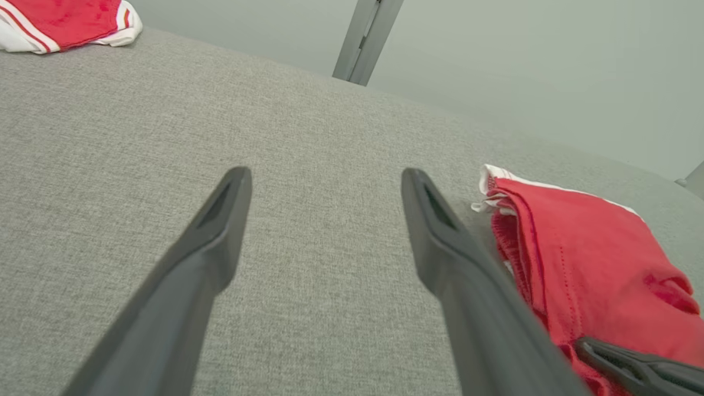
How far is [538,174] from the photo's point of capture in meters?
0.40

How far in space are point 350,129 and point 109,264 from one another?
0.711ft

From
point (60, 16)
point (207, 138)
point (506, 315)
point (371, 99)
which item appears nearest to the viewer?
point (506, 315)

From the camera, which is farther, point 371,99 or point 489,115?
point 489,115

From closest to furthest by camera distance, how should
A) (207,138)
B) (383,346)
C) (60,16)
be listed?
(383,346) < (207,138) < (60,16)

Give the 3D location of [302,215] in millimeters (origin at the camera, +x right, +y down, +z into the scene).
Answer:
(-31, 11, 233)

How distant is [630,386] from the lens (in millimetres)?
186

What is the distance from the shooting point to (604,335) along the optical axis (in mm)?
205

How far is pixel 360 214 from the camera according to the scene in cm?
25.1

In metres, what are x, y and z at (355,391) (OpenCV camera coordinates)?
(0.001, 0.087, 0.176)

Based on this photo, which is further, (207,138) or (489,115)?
(489,115)

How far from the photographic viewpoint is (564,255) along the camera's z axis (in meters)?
0.22

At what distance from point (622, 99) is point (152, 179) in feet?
3.25

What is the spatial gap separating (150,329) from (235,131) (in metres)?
0.23

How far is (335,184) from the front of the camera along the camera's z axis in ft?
0.86

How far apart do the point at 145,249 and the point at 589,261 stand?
0.24 m

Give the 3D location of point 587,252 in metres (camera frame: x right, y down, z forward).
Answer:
(0.134, 0.030, 0.227)

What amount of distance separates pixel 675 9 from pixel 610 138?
0.30m

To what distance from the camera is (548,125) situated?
0.88m

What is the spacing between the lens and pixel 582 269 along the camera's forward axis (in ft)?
0.72

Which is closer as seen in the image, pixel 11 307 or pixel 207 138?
pixel 11 307

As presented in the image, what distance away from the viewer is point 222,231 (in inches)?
3.12

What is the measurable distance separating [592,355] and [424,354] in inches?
3.15
